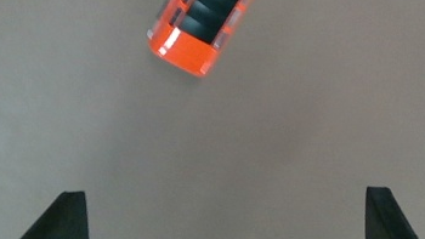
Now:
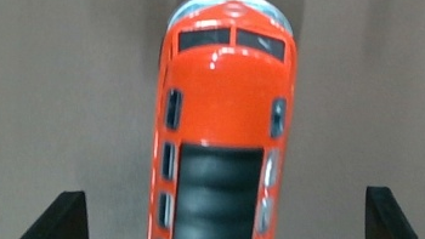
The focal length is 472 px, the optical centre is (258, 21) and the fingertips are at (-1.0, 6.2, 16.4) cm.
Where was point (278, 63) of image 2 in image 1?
out of view
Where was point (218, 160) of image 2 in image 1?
out of view
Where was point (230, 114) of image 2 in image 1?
out of view
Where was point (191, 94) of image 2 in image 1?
out of view
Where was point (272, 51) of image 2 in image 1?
out of view
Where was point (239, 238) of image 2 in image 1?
[219, 22]
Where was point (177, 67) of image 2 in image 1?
out of view
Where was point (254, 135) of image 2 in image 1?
out of view
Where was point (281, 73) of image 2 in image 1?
out of view
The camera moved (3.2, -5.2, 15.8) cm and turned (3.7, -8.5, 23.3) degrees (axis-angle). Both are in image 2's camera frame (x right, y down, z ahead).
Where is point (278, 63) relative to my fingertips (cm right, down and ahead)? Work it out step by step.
In image 1: out of view, so can't triangulate
Depth ≈ 15.9 cm
Right of the camera = (x - centre x) × depth / focal length = (278 - 258) × 15.9 / 472 = 0.7 cm
Down from the camera = (y - centre y) × depth / focal length = (63 - 21) × 15.9 / 472 = 1.4 cm
From the fingertips = (right, down, depth) - fingertips = (0.7, 1.4, 15.9) - (-1.0, 6.2, 16.4) = (1.7, -4.8, -0.5) cm
Would closing now pinch that exact spot? no
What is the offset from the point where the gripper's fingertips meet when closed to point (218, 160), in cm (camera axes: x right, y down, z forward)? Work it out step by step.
In image 1: out of view, so can't triangulate
Depth ≈ 15.4 cm
Right of the camera = (x - centre x) × depth / focal length = (218 - 258) × 15.4 / 472 = -1.3 cm
Down from the camera = (y - centre y) × depth / focal length = (160 - 21) × 15.4 / 472 = 4.5 cm
From the fingertips = (right, down, depth) - fingertips = (-1.3, 4.5, 15.4) - (-1.0, 6.2, 16.4) = (-0.3, -1.7, -1.0) cm
Would closing now pinch that exact spot? maybe
